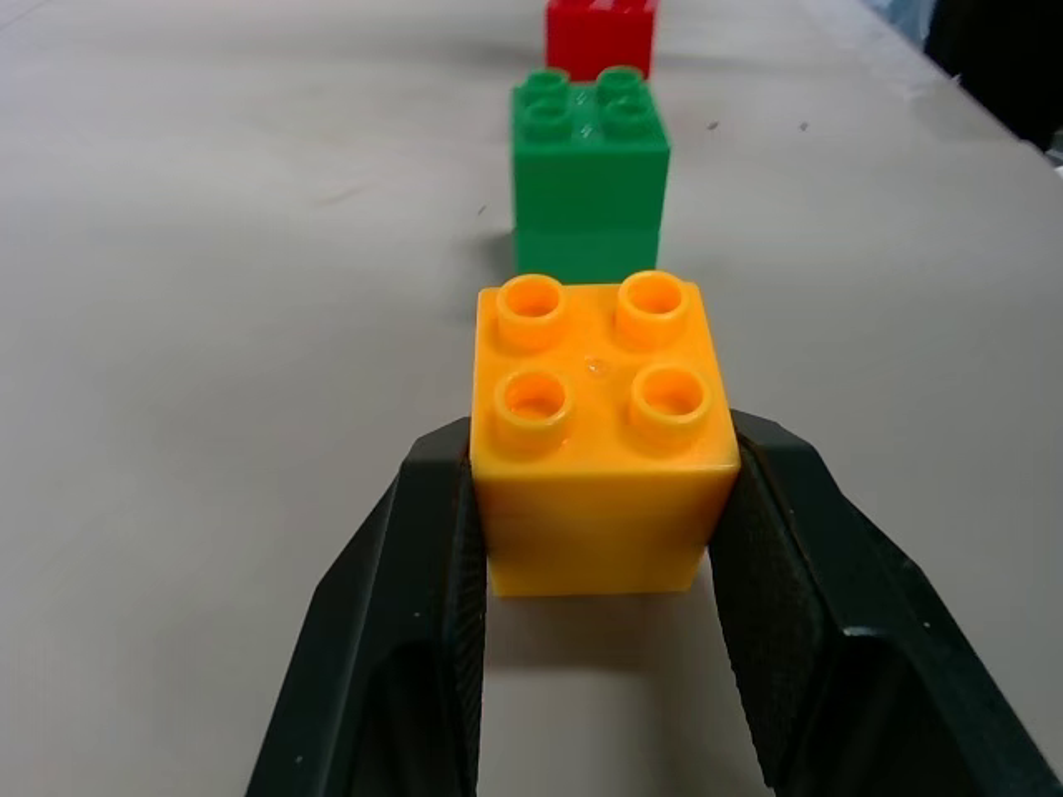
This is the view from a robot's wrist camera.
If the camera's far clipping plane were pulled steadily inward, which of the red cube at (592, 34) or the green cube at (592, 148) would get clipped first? the red cube
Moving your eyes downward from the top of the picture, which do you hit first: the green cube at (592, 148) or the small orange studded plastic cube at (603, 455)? the green cube
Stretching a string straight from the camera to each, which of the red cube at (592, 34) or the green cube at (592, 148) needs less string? the green cube
